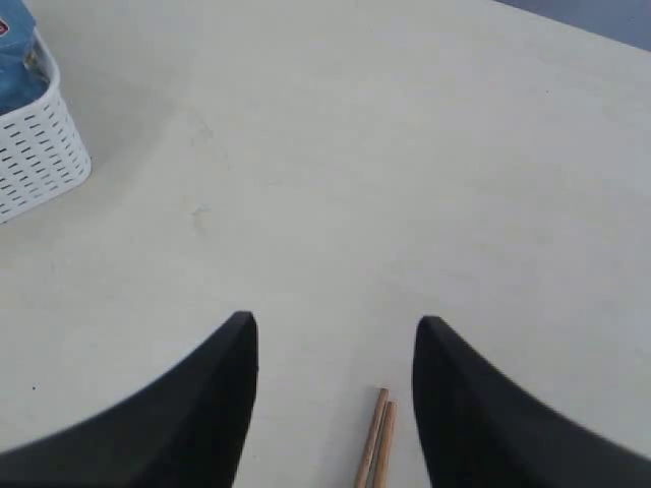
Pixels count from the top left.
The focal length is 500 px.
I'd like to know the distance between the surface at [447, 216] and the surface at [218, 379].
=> 27.8 cm.
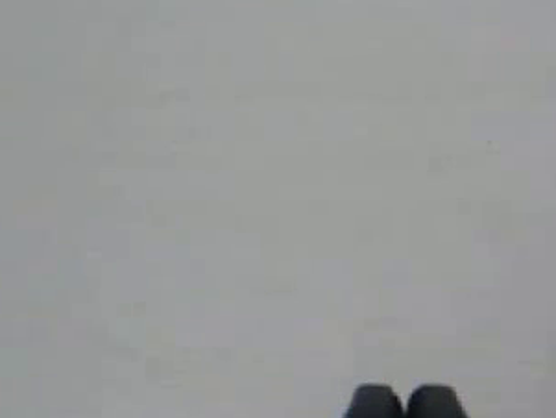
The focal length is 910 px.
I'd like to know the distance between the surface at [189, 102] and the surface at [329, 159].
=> 5.2 cm.
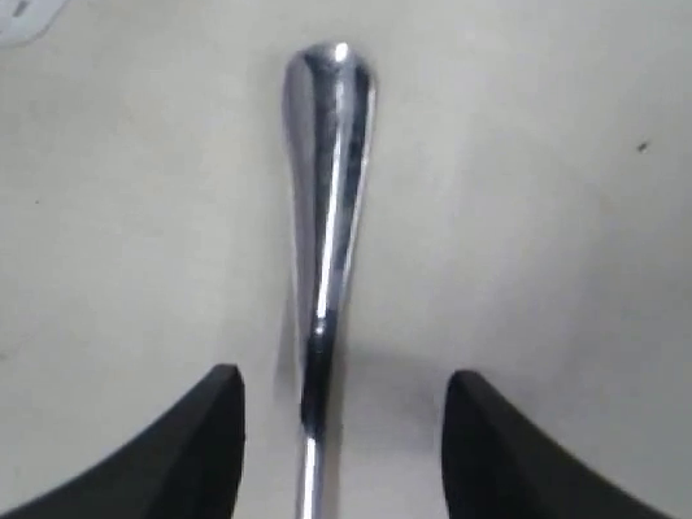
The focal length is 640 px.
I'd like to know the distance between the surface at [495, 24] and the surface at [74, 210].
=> 10.6 cm.
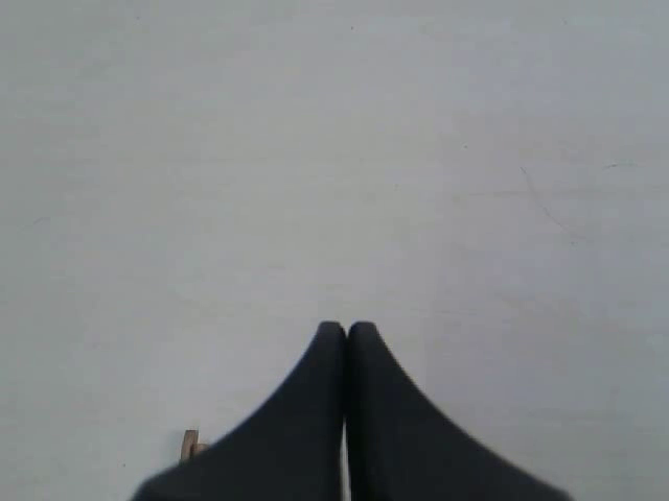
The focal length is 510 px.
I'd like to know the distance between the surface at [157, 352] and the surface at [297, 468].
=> 22.0 cm.
